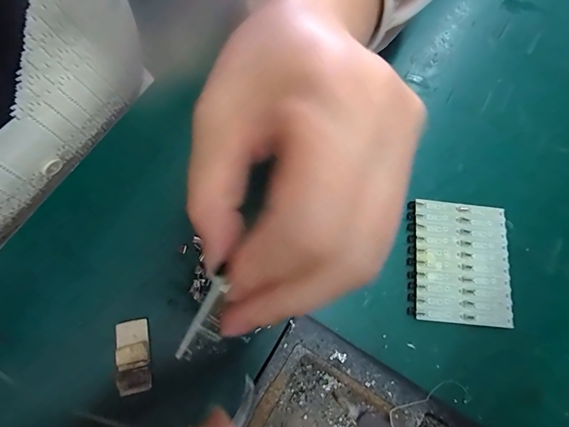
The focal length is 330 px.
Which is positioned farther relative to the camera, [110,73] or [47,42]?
[110,73]

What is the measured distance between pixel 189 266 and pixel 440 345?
0.168 m

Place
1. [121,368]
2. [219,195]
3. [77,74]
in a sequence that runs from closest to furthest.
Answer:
[219,195], [121,368], [77,74]

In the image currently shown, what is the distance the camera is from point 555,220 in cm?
23.7

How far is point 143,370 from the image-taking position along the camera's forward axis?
0.617ft

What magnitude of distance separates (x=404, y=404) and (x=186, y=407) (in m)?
0.126

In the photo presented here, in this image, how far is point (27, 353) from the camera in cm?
19.6

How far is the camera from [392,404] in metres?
0.189

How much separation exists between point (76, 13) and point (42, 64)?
0.121ft

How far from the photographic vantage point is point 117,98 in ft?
0.807

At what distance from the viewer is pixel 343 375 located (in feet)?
0.624

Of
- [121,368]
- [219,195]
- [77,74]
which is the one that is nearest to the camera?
[219,195]

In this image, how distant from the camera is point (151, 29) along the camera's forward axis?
261mm

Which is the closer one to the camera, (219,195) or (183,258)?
(219,195)

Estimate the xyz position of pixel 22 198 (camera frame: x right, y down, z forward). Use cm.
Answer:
(-18.1, -1.0, 22.7)

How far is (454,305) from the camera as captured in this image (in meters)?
0.214

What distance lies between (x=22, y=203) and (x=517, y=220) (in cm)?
35.0

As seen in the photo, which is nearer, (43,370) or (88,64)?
(43,370)

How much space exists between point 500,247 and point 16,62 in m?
0.325

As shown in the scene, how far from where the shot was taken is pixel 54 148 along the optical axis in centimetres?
22.6

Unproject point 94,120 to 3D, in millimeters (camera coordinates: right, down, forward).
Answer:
(-139, -68, 240)

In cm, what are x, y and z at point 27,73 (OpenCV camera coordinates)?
(-15.3, -8.4, 19.6)

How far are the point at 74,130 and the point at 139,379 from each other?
0.563 ft
